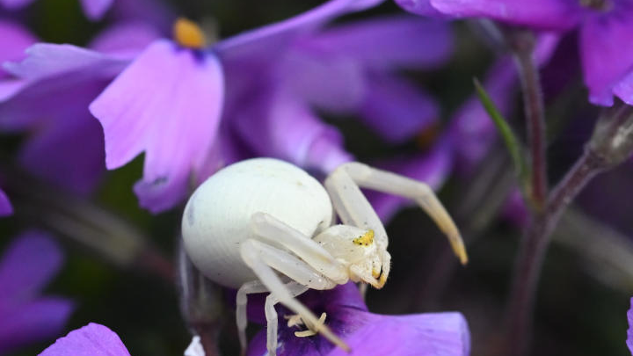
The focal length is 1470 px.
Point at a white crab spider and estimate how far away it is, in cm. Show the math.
Location: (295, 234)
Edges: (185, 244), (448, 218)
Apparent span = √((448 - 185)² + (244 - 218)²) = 264 px
True span ≈ 1.2 cm
Distance from the camera = focal length · true span / apparent span = 1470 · 1.2 / 264 = 6.7 cm
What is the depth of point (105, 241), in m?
0.085
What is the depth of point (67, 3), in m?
0.094
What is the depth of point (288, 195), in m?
0.066
